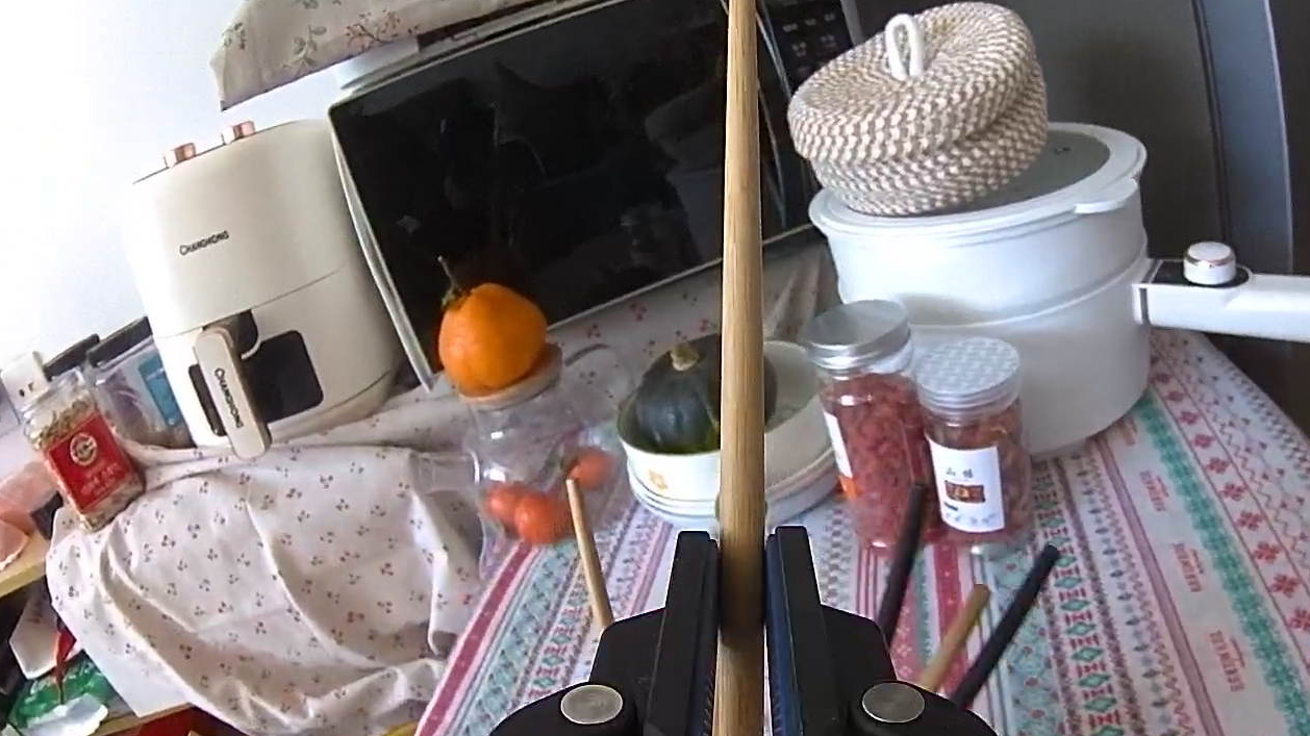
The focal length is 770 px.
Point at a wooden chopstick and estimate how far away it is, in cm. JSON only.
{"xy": [975, 604], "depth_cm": 39.1}
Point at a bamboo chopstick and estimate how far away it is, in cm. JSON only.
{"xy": [742, 242], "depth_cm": 15.5}
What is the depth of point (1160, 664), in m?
0.316
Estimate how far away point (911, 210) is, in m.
0.453
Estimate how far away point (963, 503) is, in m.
0.417
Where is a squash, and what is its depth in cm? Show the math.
Pixel: (679, 397)
Endpoints: (671, 348), (671, 453)
Size in the image = 453 - 348 = 105 px
True size ≈ 7.5 cm
Distance from the camera = focal length × true size / size in the image = 770 × 7.5 / 105 = 55.0 cm
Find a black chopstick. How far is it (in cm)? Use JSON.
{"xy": [986, 664], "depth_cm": 34.4}
